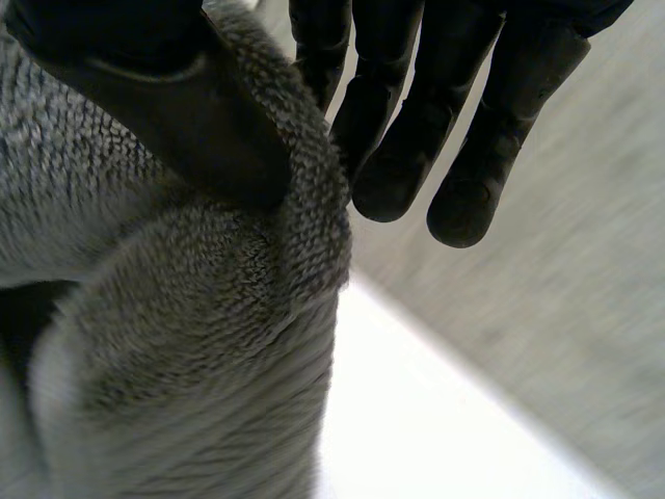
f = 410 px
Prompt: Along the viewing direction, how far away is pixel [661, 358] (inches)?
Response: about 21.6 in

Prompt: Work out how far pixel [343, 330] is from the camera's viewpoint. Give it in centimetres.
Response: about 56.6 cm

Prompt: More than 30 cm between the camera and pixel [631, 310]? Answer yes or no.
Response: yes

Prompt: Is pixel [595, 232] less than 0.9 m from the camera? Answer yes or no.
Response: yes

